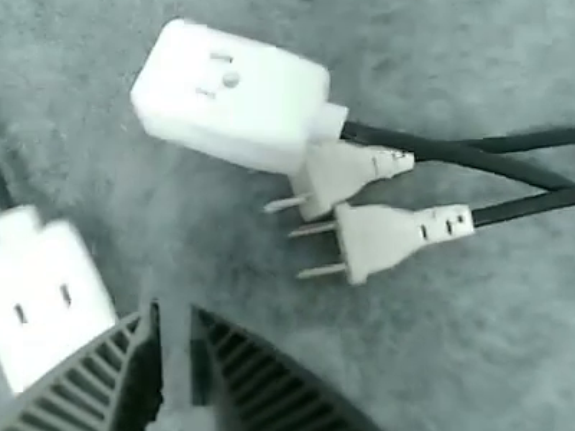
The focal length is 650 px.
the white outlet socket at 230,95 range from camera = 17 centimeters.
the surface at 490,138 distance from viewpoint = 21 centimeters.
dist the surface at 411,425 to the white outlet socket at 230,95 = 11 centimeters.
